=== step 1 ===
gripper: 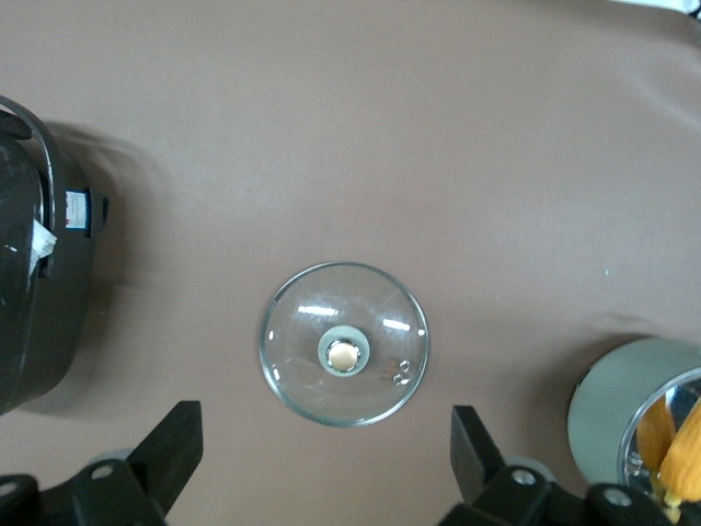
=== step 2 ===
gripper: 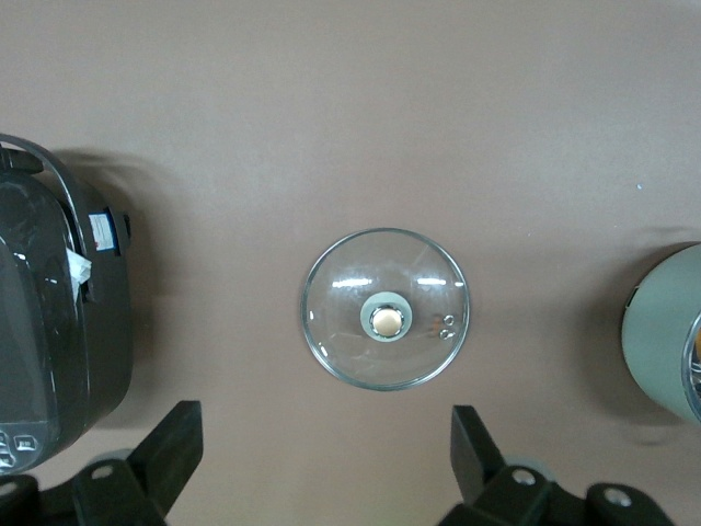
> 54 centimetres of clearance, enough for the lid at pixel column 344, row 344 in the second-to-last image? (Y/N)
Y
